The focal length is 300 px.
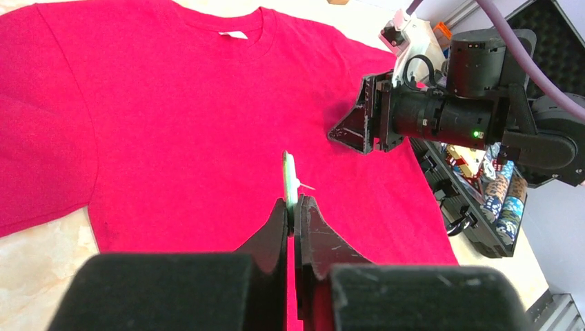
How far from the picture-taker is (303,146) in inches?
16.53

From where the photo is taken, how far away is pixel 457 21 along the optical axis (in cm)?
77.5

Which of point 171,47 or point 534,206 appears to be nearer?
point 171,47

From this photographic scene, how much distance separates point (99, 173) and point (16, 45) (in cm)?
14.6

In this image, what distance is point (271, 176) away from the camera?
37.8 centimetres

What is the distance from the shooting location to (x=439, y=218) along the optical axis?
49.1 cm

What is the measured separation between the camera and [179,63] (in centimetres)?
36.6

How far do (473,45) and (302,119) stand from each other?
0.230 meters

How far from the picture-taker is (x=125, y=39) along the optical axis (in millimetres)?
340

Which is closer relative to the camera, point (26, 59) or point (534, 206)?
point (26, 59)

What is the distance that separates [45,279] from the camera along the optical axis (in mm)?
239

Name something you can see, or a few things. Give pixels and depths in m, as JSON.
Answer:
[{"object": "red shirt", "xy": [179, 117], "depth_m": 0.342}, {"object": "brooch", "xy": [290, 181], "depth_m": 0.132}, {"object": "worktop", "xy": [27, 276], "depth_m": 0.235}]

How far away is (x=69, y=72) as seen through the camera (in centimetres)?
29.9

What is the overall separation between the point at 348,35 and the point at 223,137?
14.19 inches

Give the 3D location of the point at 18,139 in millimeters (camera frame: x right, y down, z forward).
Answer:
(-243, -23, 257)

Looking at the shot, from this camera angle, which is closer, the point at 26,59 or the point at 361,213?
the point at 26,59

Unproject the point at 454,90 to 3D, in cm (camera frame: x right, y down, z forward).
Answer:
(16.1, -7.7, 30.5)

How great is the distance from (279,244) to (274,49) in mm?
418
